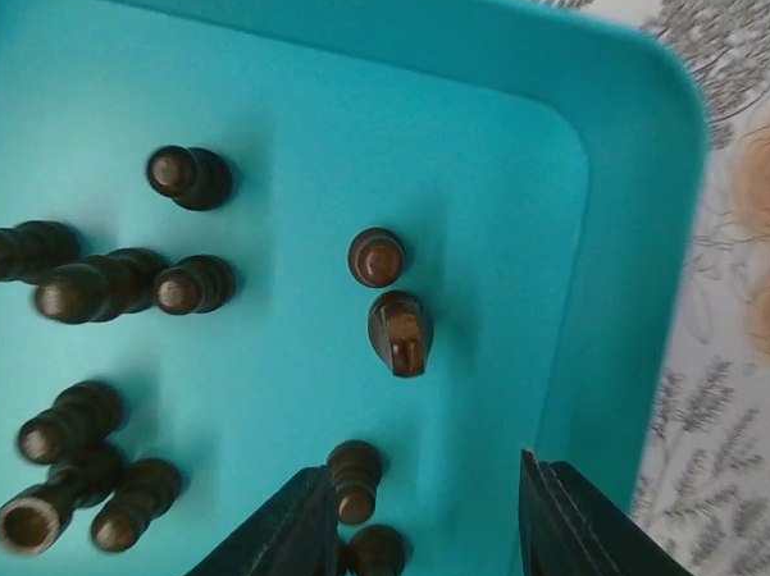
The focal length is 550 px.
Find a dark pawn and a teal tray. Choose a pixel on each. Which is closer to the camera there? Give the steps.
Dark pawn: pixel (5, 254), depth: about 11.6 cm
Teal tray: pixel (469, 119), depth: about 15.0 cm
Comparison: 11.6 < 15.0
Closer: dark pawn
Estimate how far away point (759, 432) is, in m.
0.17
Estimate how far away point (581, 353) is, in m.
0.15
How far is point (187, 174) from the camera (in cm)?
11.8
